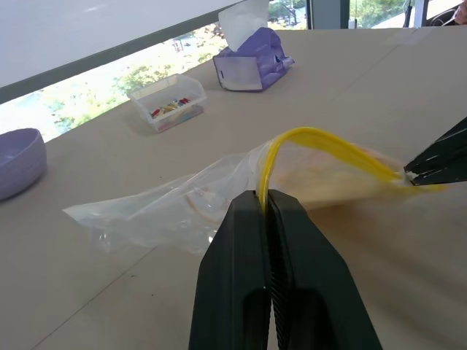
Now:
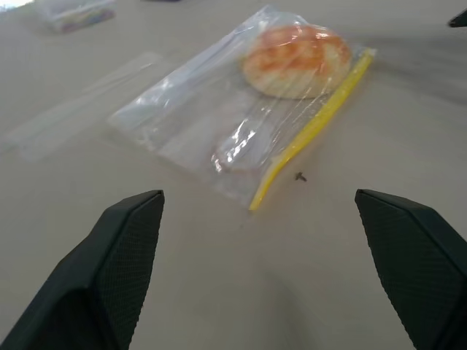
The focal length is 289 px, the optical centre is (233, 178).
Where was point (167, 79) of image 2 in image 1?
hidden
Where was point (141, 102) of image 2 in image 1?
hidden
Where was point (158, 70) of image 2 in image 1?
hidden
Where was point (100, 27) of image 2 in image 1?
[192, 124]
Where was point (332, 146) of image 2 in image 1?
out of view
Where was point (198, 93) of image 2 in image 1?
hidden
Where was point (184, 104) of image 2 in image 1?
hidden
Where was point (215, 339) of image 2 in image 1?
out of view
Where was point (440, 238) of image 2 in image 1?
on the gripper
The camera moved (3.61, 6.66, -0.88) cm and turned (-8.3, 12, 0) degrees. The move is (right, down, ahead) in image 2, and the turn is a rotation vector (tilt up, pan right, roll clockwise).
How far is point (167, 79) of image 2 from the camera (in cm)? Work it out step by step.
Same point in image 1: hidden, so can't triangulate
Estimated depth: about 26.0 cm
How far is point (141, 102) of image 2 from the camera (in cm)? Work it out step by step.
Same point in image 1: hidden, so can't triangulate
Estimated depth: about 24.0 cm
